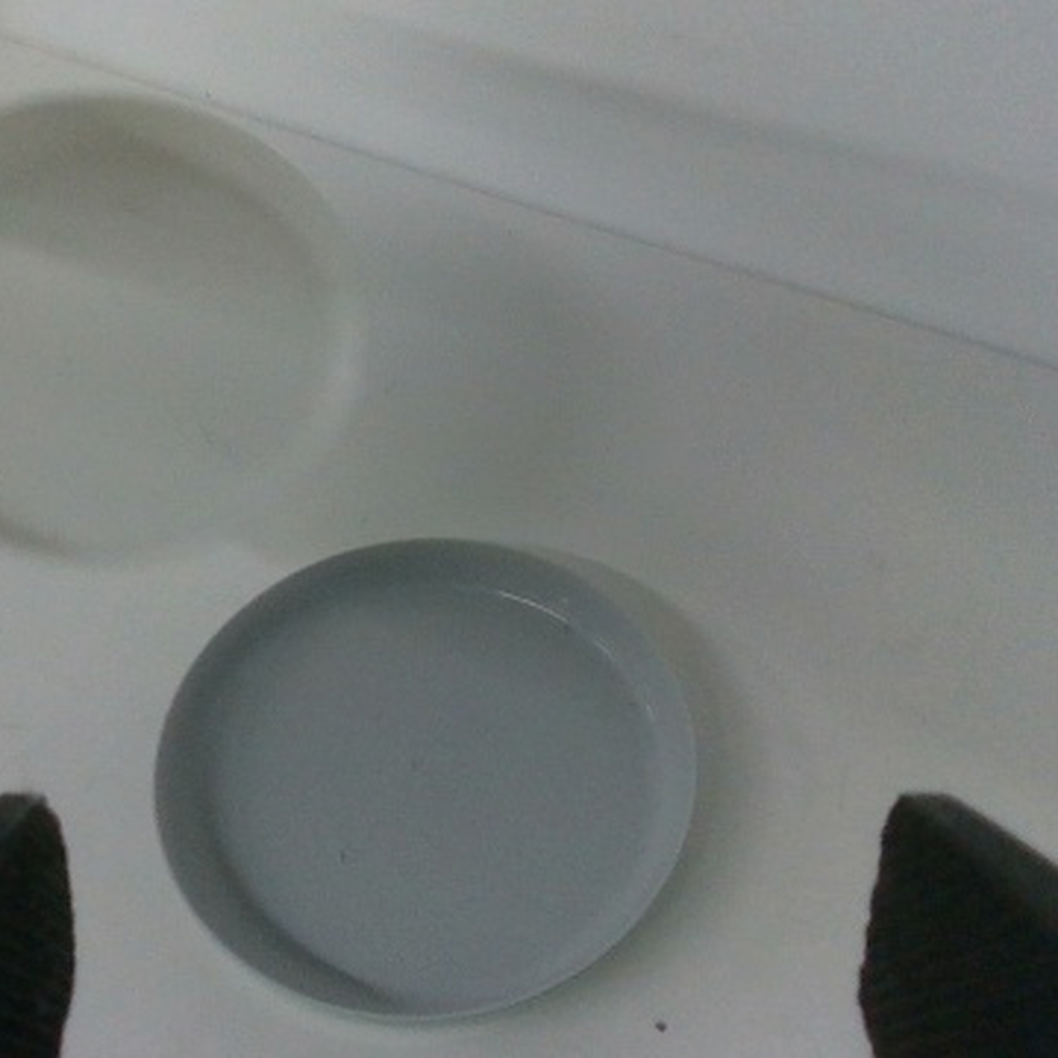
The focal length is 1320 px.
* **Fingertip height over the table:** 306 millimetres
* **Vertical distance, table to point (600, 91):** 66 millimetres
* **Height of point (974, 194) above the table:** 58 millimetres
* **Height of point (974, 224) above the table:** 44 millimetres
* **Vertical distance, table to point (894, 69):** 106 millimetres
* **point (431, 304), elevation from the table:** 0 millimetres
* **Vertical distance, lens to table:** 418 millimetres
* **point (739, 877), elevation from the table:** 0 millimetres
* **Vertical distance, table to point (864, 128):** 77 millimetres
